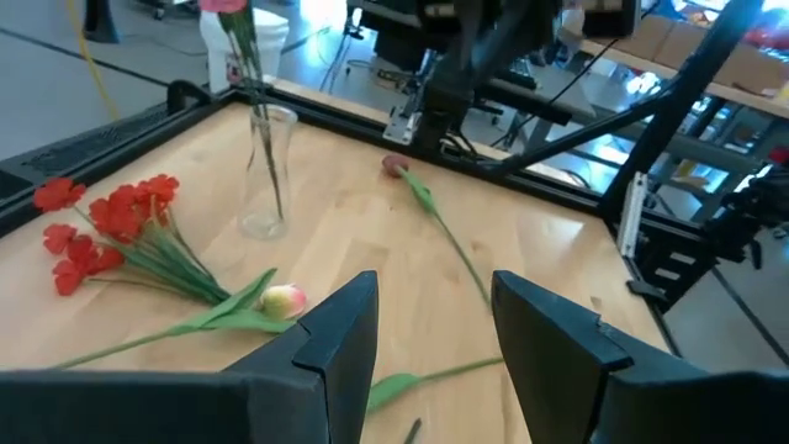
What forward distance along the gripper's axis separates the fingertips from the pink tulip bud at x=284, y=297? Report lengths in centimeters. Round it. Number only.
22
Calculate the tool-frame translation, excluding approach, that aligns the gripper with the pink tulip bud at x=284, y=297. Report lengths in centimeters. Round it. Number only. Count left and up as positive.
+11, -13
